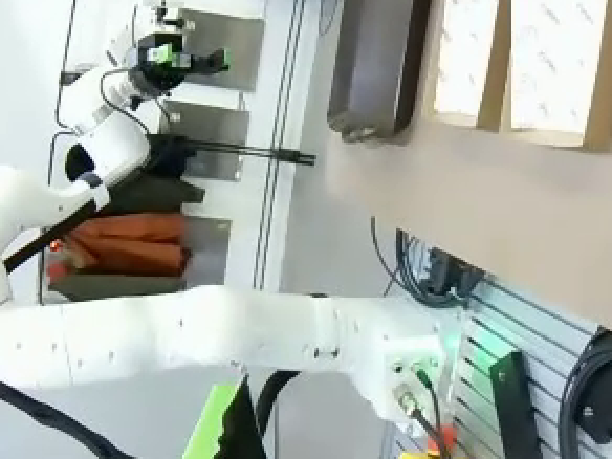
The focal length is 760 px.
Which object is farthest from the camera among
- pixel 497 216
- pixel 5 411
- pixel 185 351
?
pixel 5 411

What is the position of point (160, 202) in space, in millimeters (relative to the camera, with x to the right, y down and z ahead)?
(-805, -143, 4152)

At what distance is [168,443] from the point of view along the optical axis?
4.51 meters

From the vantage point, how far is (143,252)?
4144 millimetres

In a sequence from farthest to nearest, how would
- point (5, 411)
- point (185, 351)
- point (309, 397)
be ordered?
point (5, 411) > point (309, 397) > point (185, 351)

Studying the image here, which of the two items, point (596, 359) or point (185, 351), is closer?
point (596, 359)

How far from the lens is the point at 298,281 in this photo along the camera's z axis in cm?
427.1

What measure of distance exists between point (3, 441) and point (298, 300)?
3.92m

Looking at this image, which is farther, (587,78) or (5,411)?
(5,411)

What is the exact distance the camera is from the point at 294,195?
4.49 meters

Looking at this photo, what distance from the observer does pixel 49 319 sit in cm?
98.1

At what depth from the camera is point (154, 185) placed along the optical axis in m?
4.11

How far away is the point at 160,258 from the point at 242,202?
0.60 metres

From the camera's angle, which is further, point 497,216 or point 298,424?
point 298,424

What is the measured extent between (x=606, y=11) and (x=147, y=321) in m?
0.71

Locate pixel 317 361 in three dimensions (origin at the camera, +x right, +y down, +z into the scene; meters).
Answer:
(0.013, 0.185, 1.064)

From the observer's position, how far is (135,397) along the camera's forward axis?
4392mm

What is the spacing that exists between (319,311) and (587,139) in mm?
586

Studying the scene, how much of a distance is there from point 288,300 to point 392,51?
1.217 feet

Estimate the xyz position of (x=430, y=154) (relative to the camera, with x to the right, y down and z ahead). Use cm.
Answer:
(14.2, -8.7, 86.3)

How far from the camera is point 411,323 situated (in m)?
1.08

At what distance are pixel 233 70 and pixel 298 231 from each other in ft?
3.26

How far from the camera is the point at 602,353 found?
73.5 centimetres
